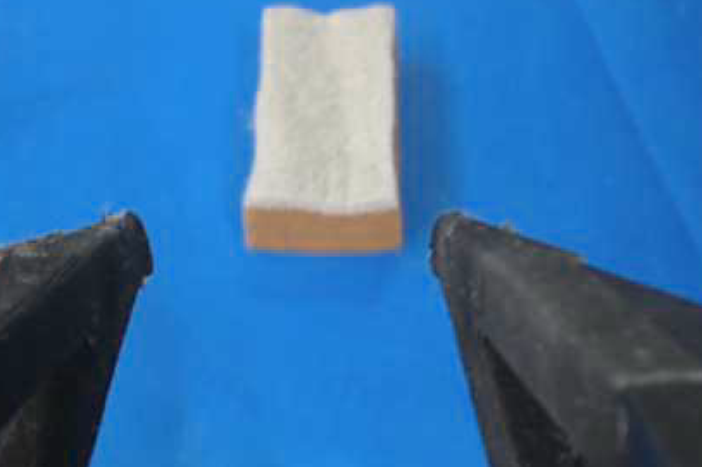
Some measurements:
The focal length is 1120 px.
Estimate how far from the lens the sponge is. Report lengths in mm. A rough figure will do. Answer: Around 426 millimeters.
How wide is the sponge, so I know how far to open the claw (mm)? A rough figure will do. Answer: 55 millimeters or so.
